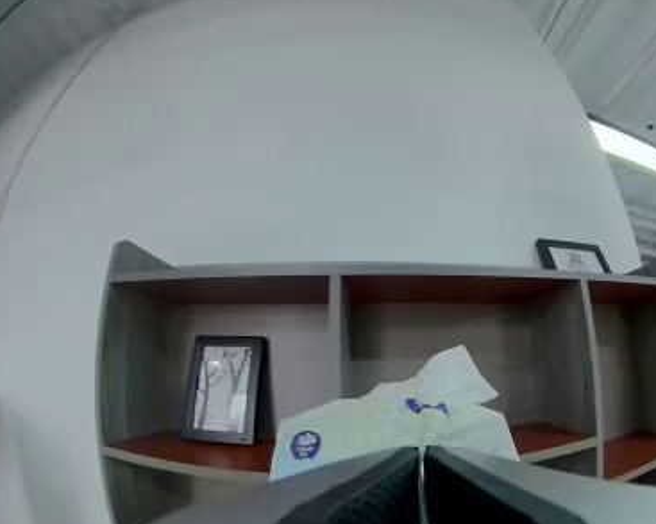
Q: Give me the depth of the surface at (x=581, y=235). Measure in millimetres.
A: 389
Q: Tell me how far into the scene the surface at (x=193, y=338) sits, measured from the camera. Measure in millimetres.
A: 431
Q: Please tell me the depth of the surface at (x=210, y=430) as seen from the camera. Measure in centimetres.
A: 33.6
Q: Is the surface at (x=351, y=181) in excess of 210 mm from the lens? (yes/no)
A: Yes
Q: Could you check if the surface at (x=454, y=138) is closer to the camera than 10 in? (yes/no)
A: No
